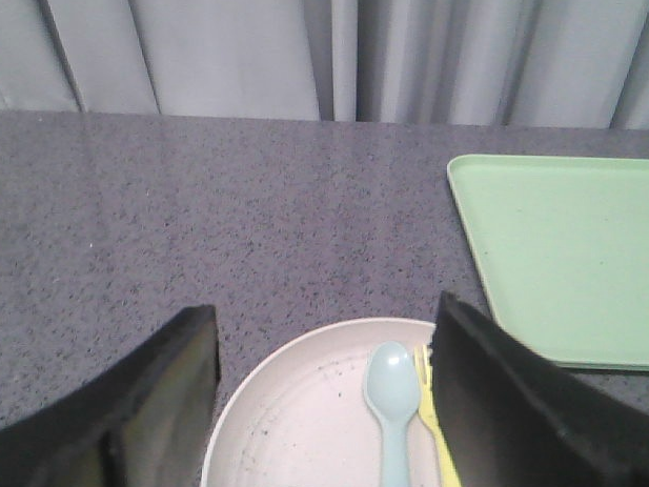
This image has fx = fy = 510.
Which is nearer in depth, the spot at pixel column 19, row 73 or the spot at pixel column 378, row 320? The spot at pixel column 378, row 320.
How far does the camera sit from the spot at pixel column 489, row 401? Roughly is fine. About 90 millimeters.
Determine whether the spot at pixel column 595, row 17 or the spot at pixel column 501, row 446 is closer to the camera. The spot at pixel column 501, row 446.
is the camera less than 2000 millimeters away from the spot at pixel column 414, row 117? Yes.
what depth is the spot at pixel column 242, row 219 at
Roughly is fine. About 457 millimeters.
